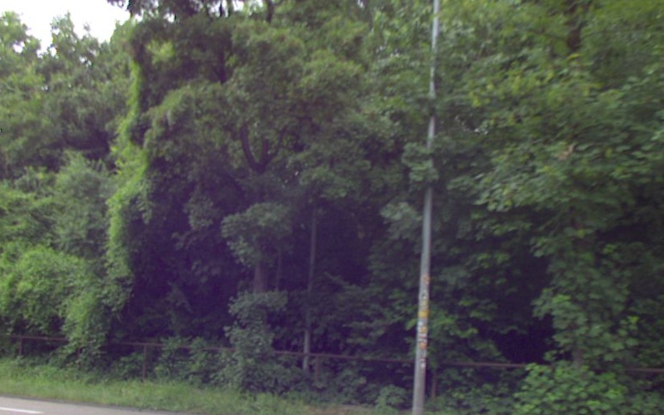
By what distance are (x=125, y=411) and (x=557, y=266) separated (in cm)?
808

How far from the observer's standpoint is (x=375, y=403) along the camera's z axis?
1584 centimetres

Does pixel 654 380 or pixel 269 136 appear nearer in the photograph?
pixel 654 380

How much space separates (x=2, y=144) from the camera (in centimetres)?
2921

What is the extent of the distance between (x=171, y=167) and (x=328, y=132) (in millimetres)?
5380

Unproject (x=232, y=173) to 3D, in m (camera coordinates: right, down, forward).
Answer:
(-2.09, -0.69, 17.87)

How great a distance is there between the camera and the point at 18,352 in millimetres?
22050

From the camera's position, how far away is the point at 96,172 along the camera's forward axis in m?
20.8

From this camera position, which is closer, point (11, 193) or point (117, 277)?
point (117, 277)

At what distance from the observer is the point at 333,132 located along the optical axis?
591 inches

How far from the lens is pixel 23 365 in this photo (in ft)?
71.7

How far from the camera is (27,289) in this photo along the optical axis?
21543 millimetres

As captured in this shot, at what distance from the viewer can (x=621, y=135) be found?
13.3 meters

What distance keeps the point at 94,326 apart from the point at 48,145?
10989 millimetres

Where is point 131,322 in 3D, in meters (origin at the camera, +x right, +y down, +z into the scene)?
(-4.85, 2.65, 20.21)

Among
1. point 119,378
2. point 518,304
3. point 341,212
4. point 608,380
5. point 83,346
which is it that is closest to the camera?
point 608,380

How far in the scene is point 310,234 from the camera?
18268 mm

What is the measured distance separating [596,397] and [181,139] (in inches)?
318

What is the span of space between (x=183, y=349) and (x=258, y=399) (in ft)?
13.6

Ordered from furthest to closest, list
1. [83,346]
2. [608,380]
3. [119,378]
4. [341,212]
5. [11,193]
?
[11,193], [83,346], [119,378], [341,212], [608,380]

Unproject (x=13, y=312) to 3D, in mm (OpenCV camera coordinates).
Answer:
(-8500, 2673, 21944)

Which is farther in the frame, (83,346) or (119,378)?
(83,346)

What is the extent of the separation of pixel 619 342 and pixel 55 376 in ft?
44.1
